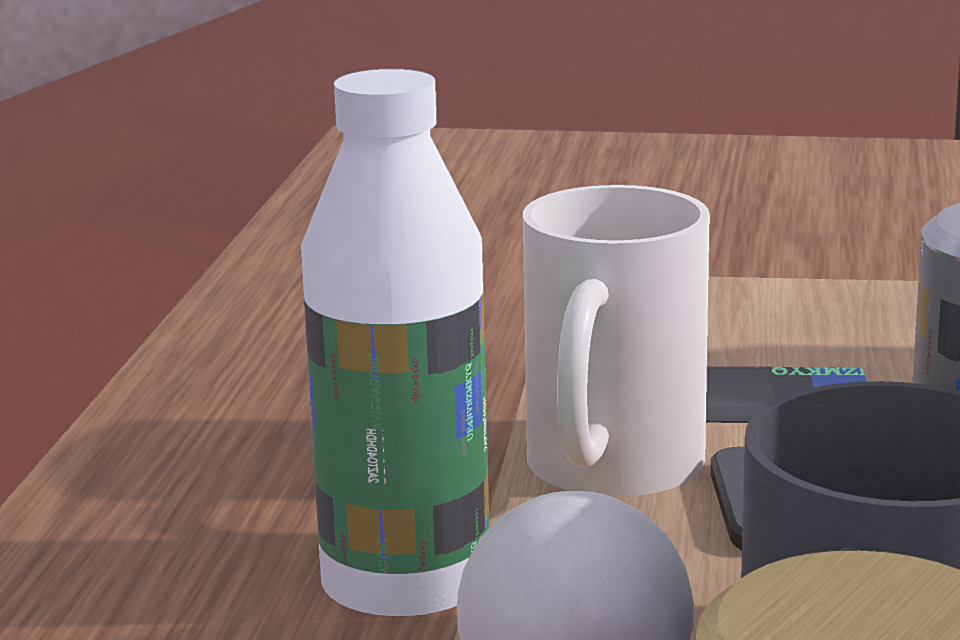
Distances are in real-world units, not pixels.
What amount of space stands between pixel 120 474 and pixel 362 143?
0.203 meters

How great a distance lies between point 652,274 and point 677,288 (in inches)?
0.49

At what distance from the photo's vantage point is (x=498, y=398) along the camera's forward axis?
790 millimetres

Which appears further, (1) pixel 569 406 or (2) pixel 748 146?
(2) pixel 748 146

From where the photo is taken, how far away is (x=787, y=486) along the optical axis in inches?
19.86

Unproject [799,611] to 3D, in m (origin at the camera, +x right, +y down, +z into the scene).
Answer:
(0.061, 0.056, 0.383)

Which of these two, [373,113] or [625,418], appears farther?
[625,418]

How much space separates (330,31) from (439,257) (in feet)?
12.541

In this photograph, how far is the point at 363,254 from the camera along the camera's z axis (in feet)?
1.936

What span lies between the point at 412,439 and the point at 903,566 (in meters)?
0.235

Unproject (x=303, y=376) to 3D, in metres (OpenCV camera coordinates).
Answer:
(-0.072, 0.023, 0.816)

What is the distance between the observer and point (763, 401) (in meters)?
0.778

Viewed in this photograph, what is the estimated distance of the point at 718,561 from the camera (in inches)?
25.94

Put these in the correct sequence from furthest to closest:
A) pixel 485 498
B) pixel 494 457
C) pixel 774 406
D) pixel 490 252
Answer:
pixel 490 252, pixel 494 457, pixel 485 498, pixel 774 406

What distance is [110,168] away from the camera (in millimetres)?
3424

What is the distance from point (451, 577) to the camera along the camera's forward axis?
63.1cm

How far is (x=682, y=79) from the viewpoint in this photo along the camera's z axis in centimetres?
389.2
